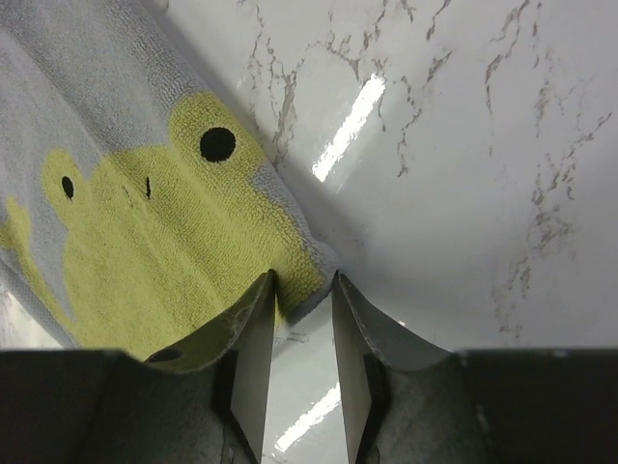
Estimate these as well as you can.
Prompt: Find the distance between the point at (279, 289) and the point at (278, 131). Measure in centimeters. Answer in a sentence.
Response: Measured point to point, the point at (279, 289) and the point at (278, 131) are 6.3 cm apart.

Prompt: depth of the point at (259, 238)
Measure in centimeters. Answer in a sentence.
Response: The point at (259, 238) has a depth from the camera of 15.3 cm.

Prompt: depth check: the point at (254, 432) beyond the point at (279, 289)? Reply YES or NO.
Response: NO

Prompt: depth of the point at (317, 38)
Measure in centimeters. Answer in a sentence.
Response: Seen from the camera, the point at (317, 38) lies at a depth of 13.2 cm.

Prompt: How far from the camera would you say the point at (458, 48) is? Measure in centimeters. Answer in a sentence.
Response: Measured from the camera, the point at (458, 48) is 11.1 cm away.

